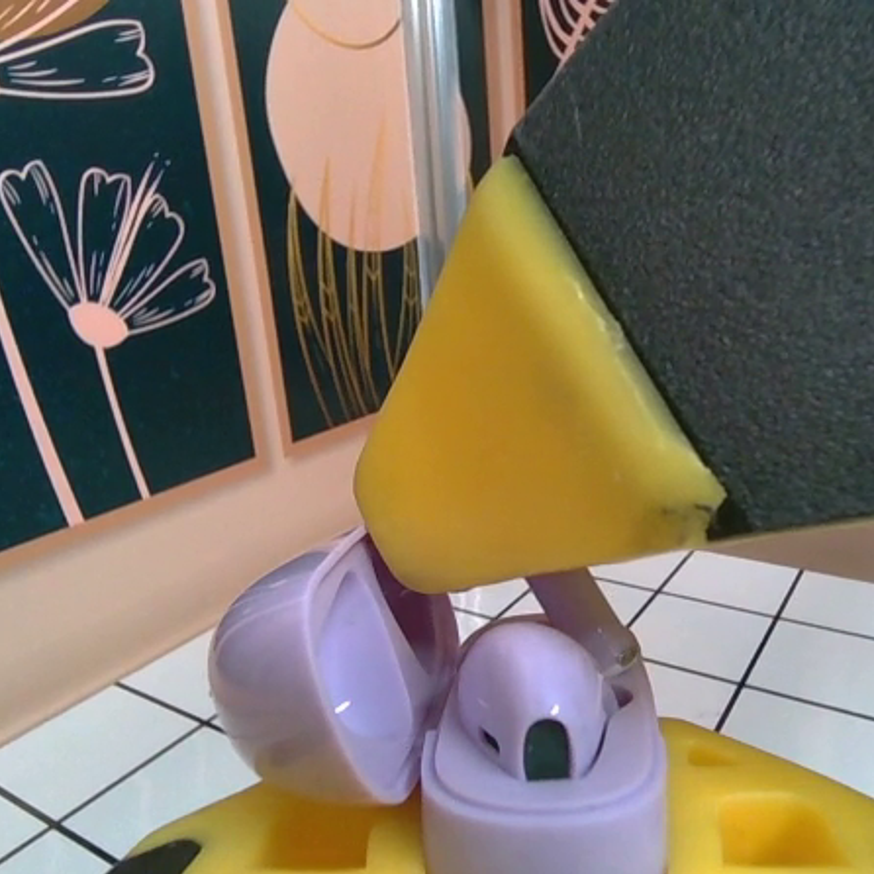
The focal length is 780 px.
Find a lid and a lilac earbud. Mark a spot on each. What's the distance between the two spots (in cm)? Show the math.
Lid: at (334, 661), depth ≈ 6.3 cm
Lilac earbud: at (534, 694), depth ≈ 6.3 cm
Offset in the image plane ≈ 1.7 cm
Depth offset = 6.3 - 6.3 = 0.0 cm
Distance = √(offset in the image plane² + depth offset²) = √(1.7² + 0.0²) = 1.7 cm
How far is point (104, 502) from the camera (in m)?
0.568
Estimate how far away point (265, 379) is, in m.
0.682
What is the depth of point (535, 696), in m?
0.063
